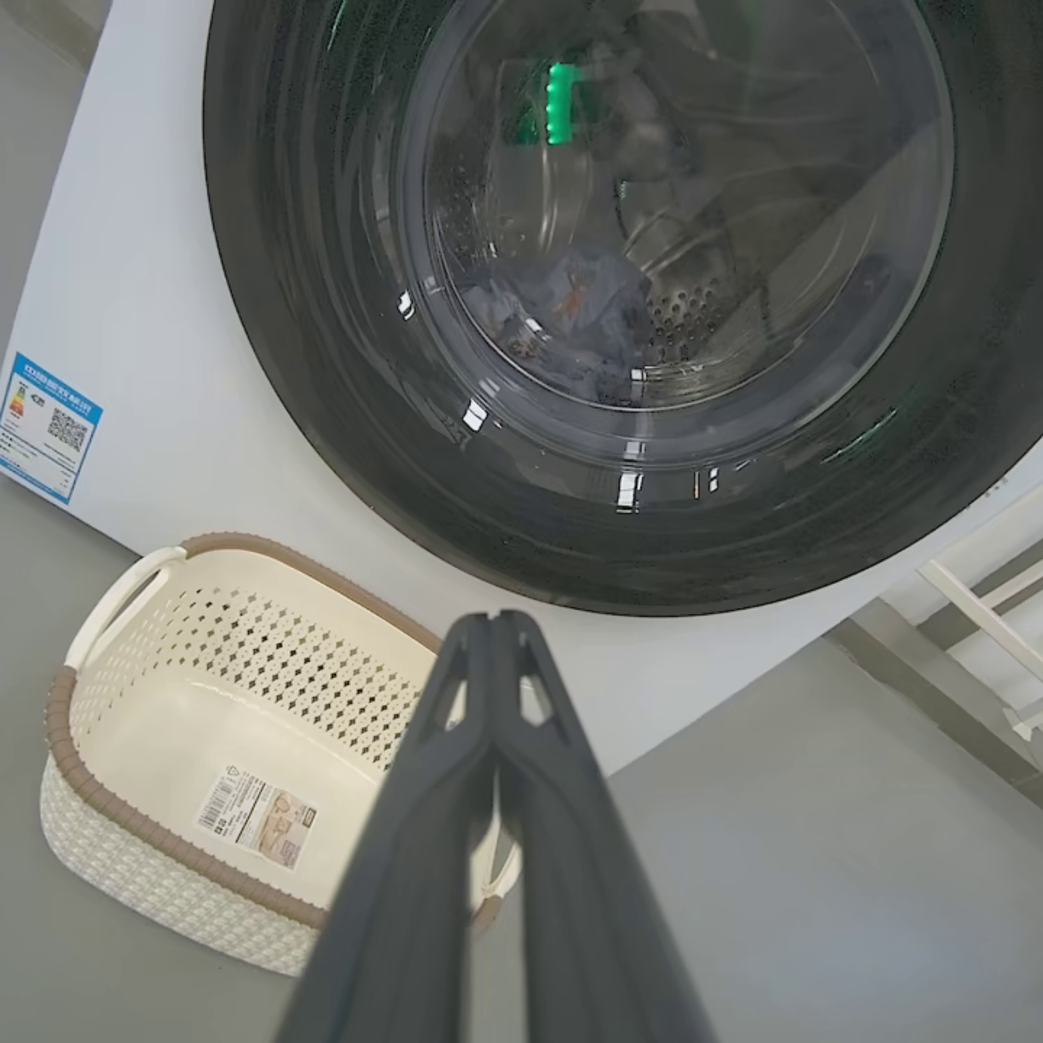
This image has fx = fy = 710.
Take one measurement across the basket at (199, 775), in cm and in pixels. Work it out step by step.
Physical size ≈ 23.0 cm
Edges: (142, 911), (294, 553)
Size in pixels = √((294 − 142)² + (911 − 553)²) = 389 px
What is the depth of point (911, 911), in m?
0.922
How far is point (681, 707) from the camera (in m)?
0.568
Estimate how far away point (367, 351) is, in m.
0.412
